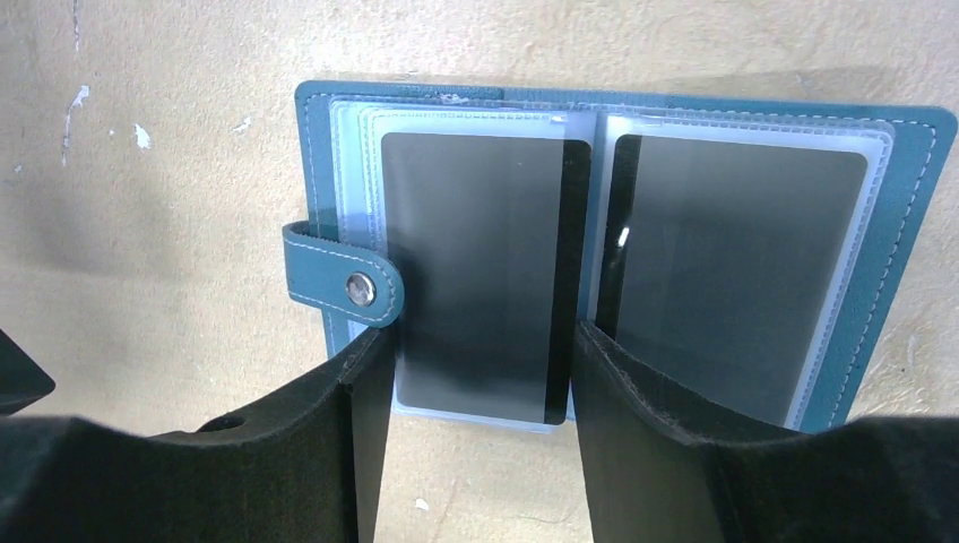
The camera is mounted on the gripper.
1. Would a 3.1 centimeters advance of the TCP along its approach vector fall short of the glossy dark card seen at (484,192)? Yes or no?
No.
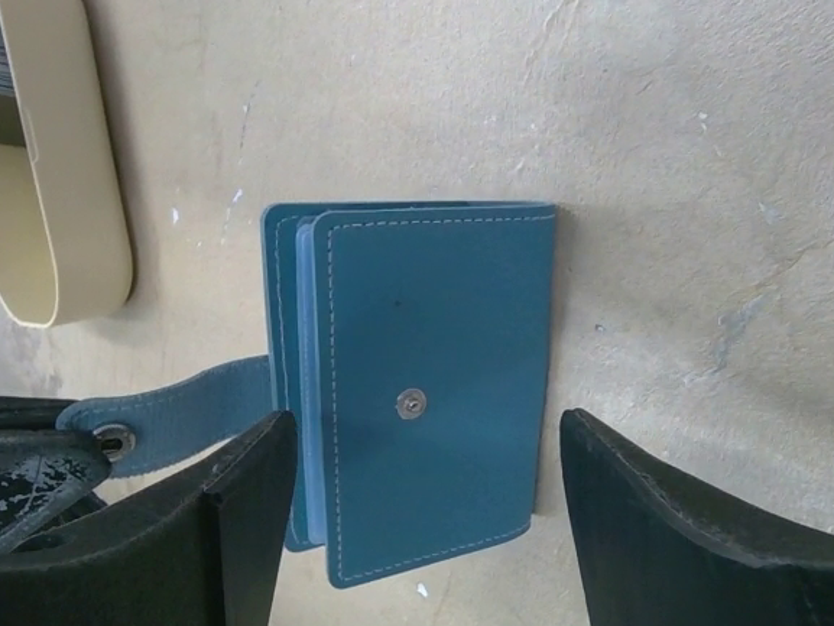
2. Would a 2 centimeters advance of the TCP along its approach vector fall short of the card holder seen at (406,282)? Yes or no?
Yes.
